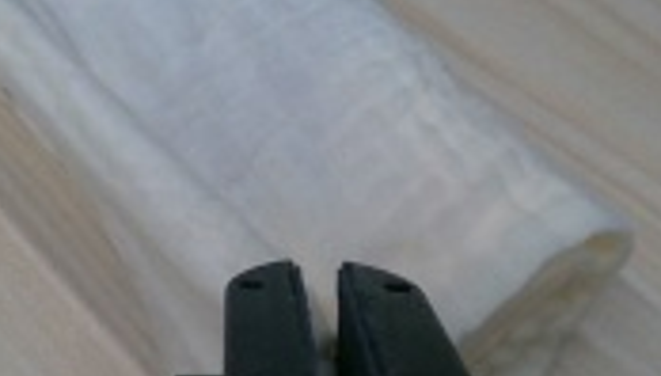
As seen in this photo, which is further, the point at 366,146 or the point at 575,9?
the point at 575,9

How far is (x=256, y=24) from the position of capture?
0.14m

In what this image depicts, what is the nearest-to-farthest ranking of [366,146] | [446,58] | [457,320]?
[457,320] < [366,146] < [446,58]

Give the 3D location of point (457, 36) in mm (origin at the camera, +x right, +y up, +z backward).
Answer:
(25, 30, -174)

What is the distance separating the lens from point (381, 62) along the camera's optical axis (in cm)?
13.1

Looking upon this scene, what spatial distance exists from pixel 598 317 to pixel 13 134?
10.7 centimetres

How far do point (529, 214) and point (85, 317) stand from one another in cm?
7.0

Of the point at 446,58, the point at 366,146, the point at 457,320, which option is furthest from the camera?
the point at 446,58

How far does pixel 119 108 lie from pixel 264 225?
0.114 ft

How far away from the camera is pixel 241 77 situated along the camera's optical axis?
0.441 ft

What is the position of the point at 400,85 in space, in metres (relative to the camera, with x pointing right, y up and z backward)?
(0.010, 0.015, -0.127)

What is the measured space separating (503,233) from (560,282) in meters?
0.01

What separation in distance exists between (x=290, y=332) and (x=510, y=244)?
33 mm

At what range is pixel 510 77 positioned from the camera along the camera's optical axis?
0.17 meters

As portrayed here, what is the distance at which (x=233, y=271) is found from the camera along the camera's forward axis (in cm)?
11.0

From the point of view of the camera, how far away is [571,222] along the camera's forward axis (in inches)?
4.10

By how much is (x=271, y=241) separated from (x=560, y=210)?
3.8 centimetres

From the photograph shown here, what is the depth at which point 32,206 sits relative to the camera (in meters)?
0.14

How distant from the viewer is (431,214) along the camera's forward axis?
110 mm

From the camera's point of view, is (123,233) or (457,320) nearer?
(457,320)

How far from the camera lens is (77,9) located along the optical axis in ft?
0.50

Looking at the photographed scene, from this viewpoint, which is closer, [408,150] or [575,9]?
[408,150]

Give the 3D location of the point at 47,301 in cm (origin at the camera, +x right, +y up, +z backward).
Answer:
(-4.6, -1.9, -13.0)
